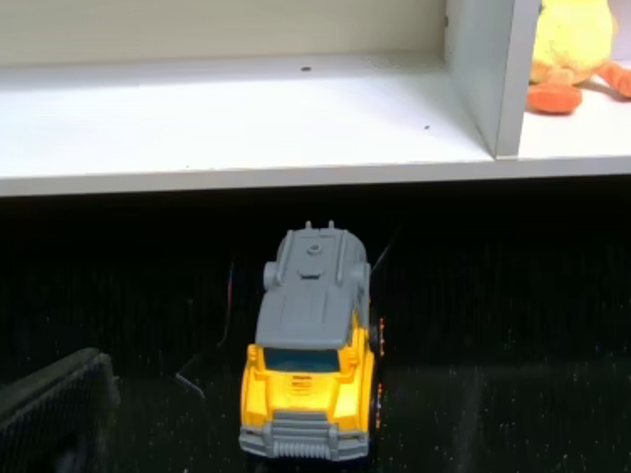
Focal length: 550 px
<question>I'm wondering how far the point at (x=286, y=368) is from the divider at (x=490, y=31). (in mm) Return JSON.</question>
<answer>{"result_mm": 210}</answer>
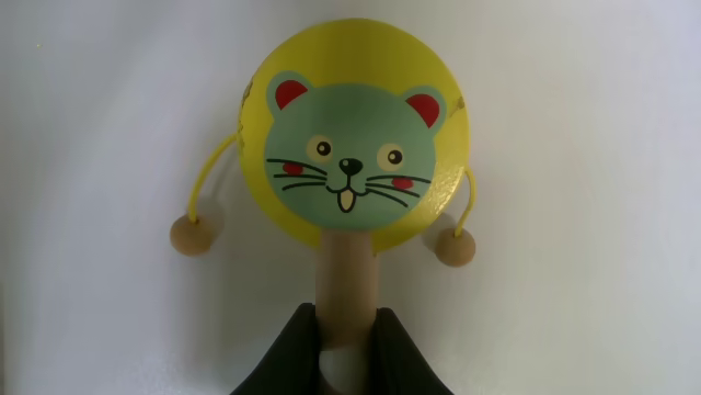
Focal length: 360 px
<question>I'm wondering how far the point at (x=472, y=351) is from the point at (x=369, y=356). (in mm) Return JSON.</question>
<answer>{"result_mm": 51}</answer>
